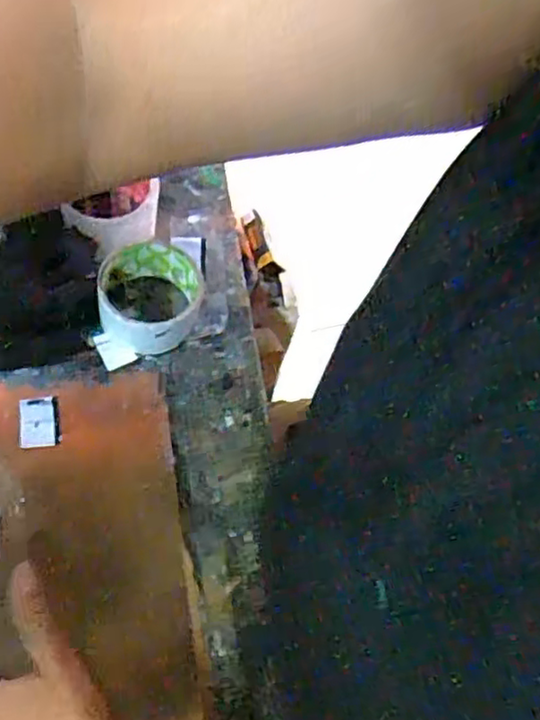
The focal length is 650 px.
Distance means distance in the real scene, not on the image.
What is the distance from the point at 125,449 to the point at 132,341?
9.2cm

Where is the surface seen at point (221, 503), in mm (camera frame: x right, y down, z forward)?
(-36, 111, 487)

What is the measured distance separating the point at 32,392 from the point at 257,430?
7.16 inches

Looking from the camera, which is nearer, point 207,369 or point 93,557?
point 93,557

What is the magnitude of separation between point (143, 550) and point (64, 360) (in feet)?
0.55

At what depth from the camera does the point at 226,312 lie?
0.56 m

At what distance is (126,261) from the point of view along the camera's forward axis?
53.6cm

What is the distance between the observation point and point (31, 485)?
467mm

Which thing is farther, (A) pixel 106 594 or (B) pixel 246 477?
(B) pixel 246 477

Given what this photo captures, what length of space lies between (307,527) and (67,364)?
0.23m

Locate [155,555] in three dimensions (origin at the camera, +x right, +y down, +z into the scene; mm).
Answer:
(-83, 146, 463)

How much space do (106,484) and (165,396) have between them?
87mm

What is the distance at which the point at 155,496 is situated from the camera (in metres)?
0.48

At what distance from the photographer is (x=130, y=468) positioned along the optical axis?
19.31 inches

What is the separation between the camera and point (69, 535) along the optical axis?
0.46m

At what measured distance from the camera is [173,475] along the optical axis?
1.618 feet

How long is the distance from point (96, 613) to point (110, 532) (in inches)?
2.35

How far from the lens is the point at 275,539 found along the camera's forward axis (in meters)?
0.48

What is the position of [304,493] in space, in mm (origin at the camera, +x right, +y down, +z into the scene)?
(24, 103, 494)

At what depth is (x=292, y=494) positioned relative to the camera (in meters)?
0.49

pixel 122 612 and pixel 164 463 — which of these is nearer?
pixel 122 612
